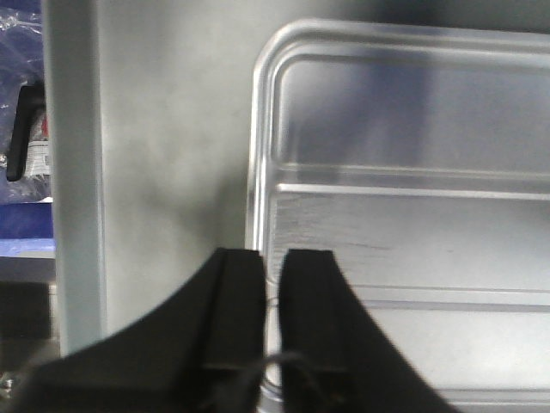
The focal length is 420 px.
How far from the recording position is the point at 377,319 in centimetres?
16.8

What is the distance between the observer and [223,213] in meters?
0.16

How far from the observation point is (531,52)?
144mm

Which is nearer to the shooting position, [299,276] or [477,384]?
[299,276]

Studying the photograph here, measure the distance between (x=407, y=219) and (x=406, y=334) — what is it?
0.151 feet

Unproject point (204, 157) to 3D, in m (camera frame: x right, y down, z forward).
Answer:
(-0.022, -0.011, 0.156)

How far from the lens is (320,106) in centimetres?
14.9

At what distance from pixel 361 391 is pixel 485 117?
12.3cm

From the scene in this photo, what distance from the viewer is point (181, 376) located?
60 mm

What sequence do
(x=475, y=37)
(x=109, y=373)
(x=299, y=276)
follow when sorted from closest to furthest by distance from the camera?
(x=109, y=373) → (x=299, y=276) → (x=475, y=37)

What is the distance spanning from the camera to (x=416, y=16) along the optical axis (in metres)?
0.14

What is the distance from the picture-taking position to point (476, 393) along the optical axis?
0.574 ft

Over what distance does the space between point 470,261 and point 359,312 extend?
0.321 ft

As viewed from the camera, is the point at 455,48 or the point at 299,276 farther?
the point at 455,48

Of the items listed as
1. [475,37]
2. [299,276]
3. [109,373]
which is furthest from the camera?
[475,37]

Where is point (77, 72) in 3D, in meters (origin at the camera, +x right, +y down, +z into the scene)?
(-0.063, -0.039, 0.145)

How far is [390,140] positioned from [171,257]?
0.09 metres

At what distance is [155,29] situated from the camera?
5.82 inches

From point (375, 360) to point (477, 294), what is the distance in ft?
0.38

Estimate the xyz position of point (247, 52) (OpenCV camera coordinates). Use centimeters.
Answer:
(-0.6, -4.7, 14.7)

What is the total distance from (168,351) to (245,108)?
10.1cm

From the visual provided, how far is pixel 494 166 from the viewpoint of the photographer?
15.6 cm
